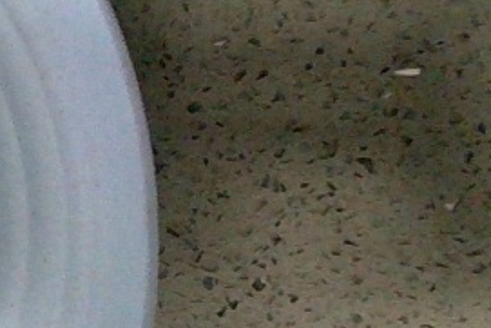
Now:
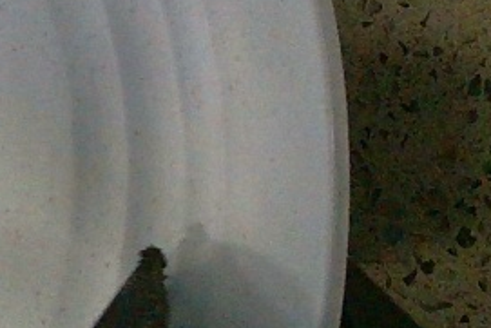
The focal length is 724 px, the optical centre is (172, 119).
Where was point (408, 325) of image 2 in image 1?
on the gripper
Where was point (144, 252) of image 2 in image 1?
on the gripper
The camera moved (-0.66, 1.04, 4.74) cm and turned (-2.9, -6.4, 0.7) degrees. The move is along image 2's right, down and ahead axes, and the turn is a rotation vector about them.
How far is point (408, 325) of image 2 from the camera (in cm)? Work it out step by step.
Match in image 1: it moves with the camera, so can't triangulate
Estimated depth ≈ 8.4 cm
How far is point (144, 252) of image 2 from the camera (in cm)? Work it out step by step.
Match in image 1: it moves with the camera, so can't triangulate
Estimated depth ≈ 9.9 cm
